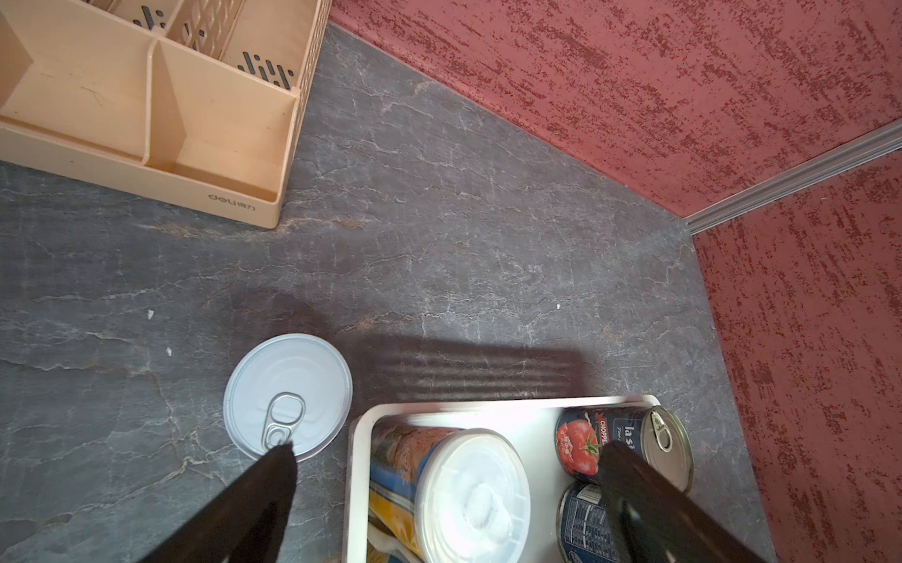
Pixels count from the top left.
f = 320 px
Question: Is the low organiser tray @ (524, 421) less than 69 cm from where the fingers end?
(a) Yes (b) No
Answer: a

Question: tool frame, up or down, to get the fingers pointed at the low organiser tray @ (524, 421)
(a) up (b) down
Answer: b

